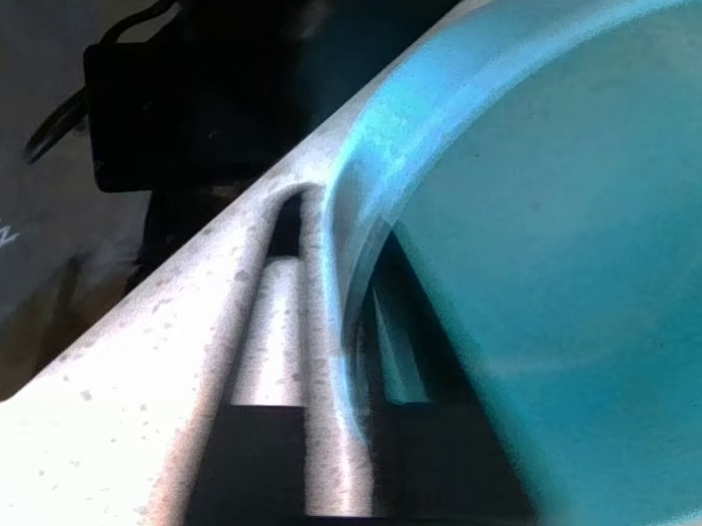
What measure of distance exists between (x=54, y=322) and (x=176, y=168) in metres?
0.049

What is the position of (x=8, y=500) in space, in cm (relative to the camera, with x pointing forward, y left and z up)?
(18.2, 10.1, -7.0)

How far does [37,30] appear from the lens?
11.8cm

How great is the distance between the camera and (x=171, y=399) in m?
0.178

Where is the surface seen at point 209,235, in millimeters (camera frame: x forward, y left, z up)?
(156, 35, 7)

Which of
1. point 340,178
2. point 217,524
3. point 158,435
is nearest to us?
point 217,524

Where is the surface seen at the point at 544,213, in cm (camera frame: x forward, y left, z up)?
(15.4, -4.3, 1.1)

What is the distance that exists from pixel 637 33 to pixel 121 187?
110mm

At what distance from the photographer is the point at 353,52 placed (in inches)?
5.40

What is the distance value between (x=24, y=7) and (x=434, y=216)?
9.5 cm

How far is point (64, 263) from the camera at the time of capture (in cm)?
14.3

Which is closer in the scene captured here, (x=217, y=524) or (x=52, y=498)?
(x=217, y=524)

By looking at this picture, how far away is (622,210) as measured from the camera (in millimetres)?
156

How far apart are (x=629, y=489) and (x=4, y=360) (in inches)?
5.73

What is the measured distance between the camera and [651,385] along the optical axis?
162mm

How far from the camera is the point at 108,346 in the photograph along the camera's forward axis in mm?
164

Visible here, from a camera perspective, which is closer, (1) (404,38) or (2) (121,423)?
(1) (404,38)

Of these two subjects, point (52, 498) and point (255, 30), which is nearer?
point (255, 30)

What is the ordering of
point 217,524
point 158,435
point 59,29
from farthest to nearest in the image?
point 158,435, point 59,29, point 217,524

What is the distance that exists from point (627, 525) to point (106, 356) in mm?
126

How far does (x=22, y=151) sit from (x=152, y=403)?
0.263ft

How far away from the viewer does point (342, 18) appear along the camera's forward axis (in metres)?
0.133

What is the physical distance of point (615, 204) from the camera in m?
0.155
